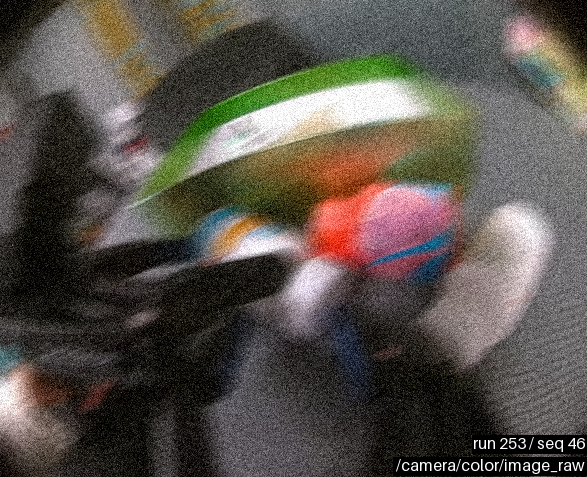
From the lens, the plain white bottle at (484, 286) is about 6.4 centimeters away.
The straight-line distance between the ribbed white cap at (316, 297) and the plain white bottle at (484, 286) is 7.2 centimeters.
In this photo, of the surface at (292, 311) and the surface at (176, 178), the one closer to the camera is the surface at (292, 311).
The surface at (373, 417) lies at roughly 8.3 centimeters from the camera.
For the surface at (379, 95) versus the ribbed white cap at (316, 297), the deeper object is the surface at (379, 95).
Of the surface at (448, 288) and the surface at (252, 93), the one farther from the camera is the surface at (252, 93).
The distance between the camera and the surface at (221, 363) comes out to 6.6 centimeters.
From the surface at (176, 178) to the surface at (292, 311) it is 19.9 centimeters.
